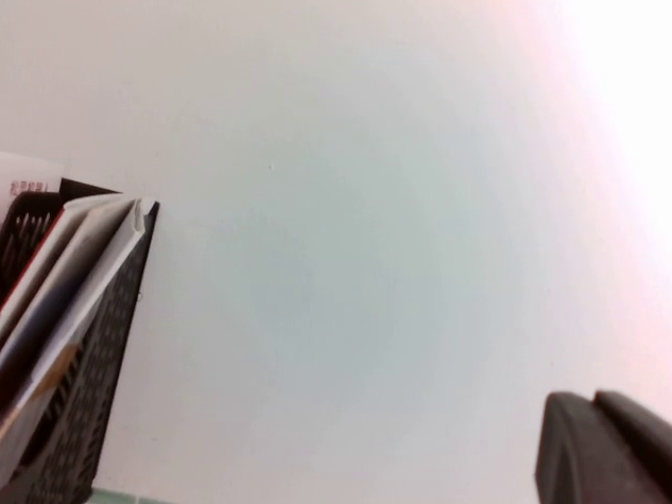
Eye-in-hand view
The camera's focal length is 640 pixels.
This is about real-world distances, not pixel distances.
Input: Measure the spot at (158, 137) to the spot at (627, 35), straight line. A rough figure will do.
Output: approx. 45cm
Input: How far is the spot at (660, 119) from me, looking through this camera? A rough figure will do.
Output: approx. 62cm
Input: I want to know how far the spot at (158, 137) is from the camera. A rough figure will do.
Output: approx. 59cm
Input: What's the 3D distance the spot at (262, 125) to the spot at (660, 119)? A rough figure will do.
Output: approx. 38cm
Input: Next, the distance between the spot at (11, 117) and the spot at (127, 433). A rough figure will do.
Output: approx. 31cm
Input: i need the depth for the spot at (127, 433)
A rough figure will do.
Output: approx. 61cm
